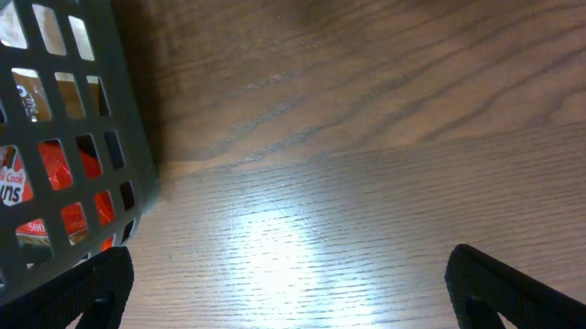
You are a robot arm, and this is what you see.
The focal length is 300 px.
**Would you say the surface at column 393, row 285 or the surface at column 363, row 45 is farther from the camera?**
The surface at column 393, row 285, it's more distant.

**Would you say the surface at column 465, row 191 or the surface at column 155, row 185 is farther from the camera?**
The surface at column 155, row 185, it's more distant.

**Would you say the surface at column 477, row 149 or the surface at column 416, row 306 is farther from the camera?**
The surface at column 416, row 306, it's more distant.

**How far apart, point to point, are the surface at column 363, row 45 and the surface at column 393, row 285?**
~0.184 m

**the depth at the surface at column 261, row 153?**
0.232 m from the camera.

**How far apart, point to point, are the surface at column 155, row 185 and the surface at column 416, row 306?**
Somewhere around 0.234 m.

